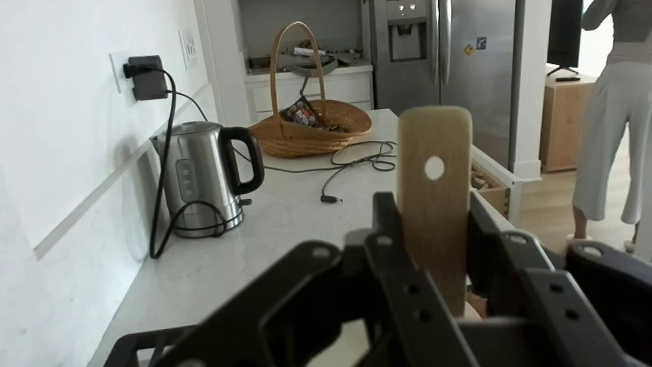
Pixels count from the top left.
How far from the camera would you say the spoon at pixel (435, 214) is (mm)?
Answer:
roughly 143 millimetres
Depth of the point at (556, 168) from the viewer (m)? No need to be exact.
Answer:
roughly 3.09 metres
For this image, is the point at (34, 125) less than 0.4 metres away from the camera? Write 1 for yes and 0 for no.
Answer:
0
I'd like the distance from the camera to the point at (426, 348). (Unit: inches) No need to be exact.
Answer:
roughly 3 inches
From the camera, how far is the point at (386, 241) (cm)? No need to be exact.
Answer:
roughly 13 centimetres
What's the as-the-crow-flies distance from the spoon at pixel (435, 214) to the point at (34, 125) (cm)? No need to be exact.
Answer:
roughly 53 centimetres
